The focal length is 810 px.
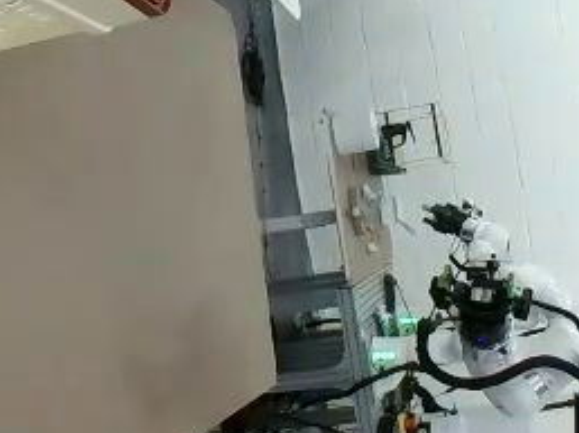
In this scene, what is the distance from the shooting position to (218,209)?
1089 millimetres

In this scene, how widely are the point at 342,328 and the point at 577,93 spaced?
236.2 centimetres

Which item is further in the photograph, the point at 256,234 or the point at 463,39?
the point at 463,39

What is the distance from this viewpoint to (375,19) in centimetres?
489.7

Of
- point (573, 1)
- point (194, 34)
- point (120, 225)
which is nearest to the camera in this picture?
point (120, 225)

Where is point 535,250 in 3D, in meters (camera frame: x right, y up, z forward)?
(1.426, -0.197, 4.546)

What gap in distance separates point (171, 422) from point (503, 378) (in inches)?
21.57

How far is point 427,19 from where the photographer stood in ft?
15.697

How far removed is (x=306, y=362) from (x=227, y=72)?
7.367 ft

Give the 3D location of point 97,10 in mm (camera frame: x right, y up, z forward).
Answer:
(-106, 113, 429)

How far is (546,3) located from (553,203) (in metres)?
1.197

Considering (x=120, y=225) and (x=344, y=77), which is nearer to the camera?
(x=120, y=225)

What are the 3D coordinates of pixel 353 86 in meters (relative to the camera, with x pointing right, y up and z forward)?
(0.392, 0.806, 4.945)

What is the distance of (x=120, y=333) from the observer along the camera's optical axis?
0.770m

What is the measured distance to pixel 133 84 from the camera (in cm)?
85.8

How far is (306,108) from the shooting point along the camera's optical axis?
5.056 metres

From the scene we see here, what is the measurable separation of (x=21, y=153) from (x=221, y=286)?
1.554 feet

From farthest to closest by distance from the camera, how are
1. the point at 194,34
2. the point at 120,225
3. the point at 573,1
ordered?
the point at 573,1, the point at 194,34, the point at 120,225

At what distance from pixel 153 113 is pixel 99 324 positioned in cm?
28.2

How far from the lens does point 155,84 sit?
0.921 m

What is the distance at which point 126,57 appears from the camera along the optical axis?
2.785 ft

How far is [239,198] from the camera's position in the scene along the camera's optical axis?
1.180 m
